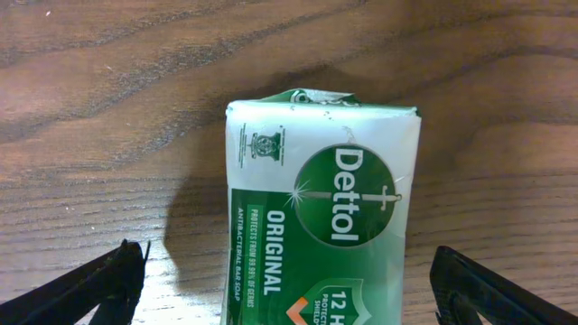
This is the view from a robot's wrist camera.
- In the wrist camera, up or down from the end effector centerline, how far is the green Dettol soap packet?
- Up: 0.028 metres.
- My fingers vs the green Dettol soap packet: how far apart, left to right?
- Right: 0.010 metres.
